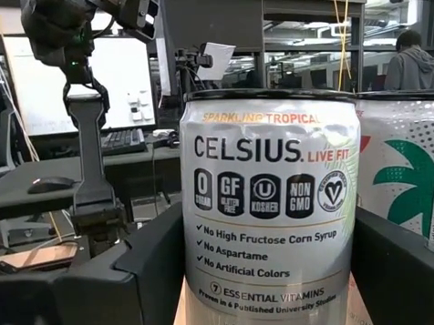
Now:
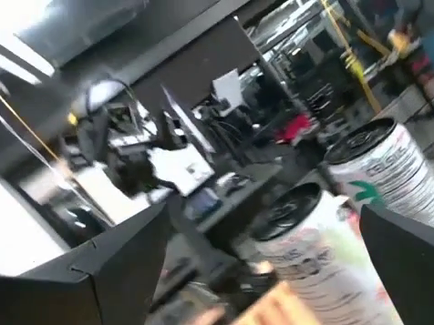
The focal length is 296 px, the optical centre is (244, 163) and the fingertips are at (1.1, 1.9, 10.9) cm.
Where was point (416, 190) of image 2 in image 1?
out of view
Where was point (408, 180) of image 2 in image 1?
out of view
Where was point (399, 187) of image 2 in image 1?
out of view
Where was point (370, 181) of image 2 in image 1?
[431, 155]
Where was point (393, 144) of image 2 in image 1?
out of view
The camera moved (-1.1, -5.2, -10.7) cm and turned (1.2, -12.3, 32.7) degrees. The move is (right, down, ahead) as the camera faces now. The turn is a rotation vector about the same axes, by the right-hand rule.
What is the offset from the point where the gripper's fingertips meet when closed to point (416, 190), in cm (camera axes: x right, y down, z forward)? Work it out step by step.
Match in image 1: out of view, so can't triangulate
Depth ≈ 18.8 cm
Right of the camera = (x - centre x) · depth / focal length = (416 - 244) · 18.8 / 296 = 10.9 cm
Down from the camera = (y - centre y) · depth / focal length = (190 - 163) · 18.8 / 296 = 1.7 cm
From the fingertips = (right, down, depth) - fingertips = (10.9, 1.7, 18.8) - (1.1, 1.9, 10.9) = (9.8, -0.2, 7.9) cm
Between the fingers? no
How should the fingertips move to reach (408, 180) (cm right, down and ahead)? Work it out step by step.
Match in image 1: out of view, so can't triangulate
Depth ≈ 18.6 cm
Right of the camera = (x - centre x) · depth / focal length = (408 - 244) · 18.6 / 296 = 10.3 cm
Down from the camera = (y - centre y) · depth / focal length = (180 - 163) · 18.6 / 296 = 1.1 cm
From the fingertips = (right, down, depth) - fingertips = (10.3, 1.1, 18.6) - (1.1, 1.9, 10.9) = (9.2, -0.8, 7.7) cm
Between the fingers? no
